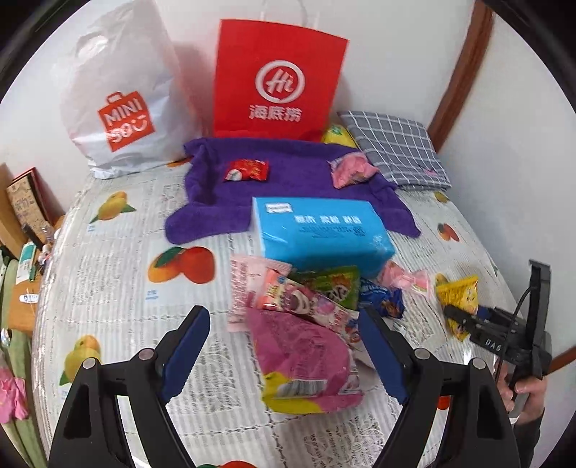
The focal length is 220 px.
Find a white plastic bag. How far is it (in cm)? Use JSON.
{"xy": [122, 97], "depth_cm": 20.5}
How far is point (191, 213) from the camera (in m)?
0.241
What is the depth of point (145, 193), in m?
0.296
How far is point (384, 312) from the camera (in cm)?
21.7
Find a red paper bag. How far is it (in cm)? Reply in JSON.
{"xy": [277, 79], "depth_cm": 29.7}
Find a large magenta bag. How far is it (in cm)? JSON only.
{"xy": [302, 356], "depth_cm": 13.9}
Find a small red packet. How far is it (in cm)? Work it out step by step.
Position in the image: (248, 169)
Opposite edges: (227, 170), (269, 170)
Apparent span = 269 − 227 = 42 px
Real span ≈ 6.7 cm
Depth = focal length × real span ÷ apparent span = 220 × 6.7 ÷ 42 = 35.1 cm
